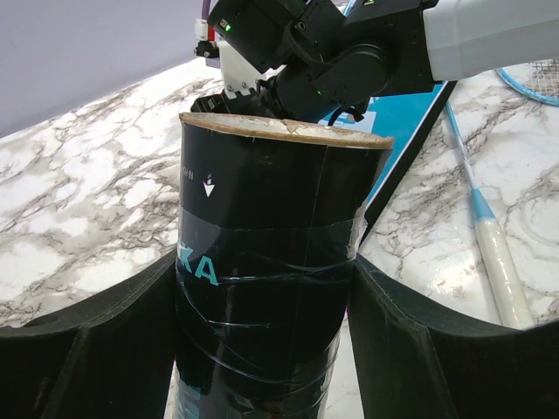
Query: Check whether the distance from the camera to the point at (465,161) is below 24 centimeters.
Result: no
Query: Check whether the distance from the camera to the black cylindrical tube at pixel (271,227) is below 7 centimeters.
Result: no
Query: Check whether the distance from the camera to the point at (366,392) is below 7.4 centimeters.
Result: no
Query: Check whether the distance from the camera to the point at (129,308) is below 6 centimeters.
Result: no
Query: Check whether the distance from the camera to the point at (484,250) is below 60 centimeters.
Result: yes
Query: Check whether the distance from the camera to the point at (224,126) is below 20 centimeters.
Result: yes
